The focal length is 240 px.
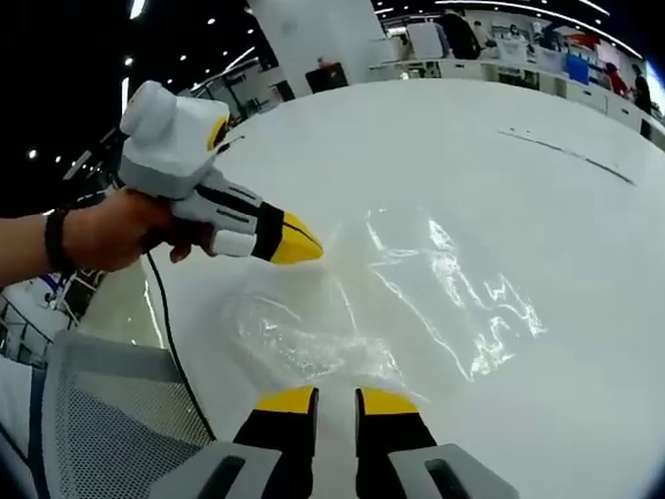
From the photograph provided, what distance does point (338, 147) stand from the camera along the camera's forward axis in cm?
45.1

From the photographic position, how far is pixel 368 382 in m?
0.151

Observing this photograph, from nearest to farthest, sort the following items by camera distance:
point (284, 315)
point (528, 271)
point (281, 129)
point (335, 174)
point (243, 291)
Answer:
1. point (528, 271)
2. point (284, 315)
3. point (243, 291)
4. point (335, 174)
5. point (281, 129)

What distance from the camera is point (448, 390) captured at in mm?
126

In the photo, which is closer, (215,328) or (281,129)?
(215,328)

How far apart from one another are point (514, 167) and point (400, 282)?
24.5cm

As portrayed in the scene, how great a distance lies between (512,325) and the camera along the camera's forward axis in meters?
0.135

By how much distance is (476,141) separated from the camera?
0.318 m

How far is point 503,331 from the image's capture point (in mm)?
136

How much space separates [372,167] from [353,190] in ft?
0.204

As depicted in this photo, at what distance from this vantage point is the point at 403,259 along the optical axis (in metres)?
0.215

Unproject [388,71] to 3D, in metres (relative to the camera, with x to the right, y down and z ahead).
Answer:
(0.550, -1.820, 1.919)

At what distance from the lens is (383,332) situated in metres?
0.173

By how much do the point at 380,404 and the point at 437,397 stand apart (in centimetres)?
7.7

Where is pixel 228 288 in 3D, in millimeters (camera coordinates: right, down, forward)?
(-129, 46, 277)

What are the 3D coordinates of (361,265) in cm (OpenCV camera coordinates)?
(2.8, 1.5, 22.7)

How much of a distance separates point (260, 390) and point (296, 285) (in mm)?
108

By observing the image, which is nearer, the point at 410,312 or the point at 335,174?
the point at 410,312

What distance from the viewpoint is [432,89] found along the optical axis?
0.641m

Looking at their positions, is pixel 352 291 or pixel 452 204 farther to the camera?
pixel 452 204

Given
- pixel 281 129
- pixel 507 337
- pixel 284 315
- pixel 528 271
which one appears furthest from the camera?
pixel 281 129

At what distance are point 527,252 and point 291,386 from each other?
0.236m

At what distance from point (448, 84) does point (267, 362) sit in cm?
98.1
